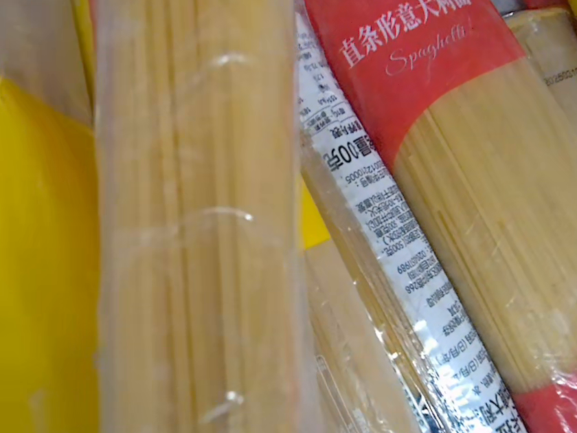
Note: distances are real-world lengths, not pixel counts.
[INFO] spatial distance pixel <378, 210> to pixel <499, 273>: 5 cm
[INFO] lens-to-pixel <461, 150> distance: 20 cm
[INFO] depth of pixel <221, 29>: 8 cm
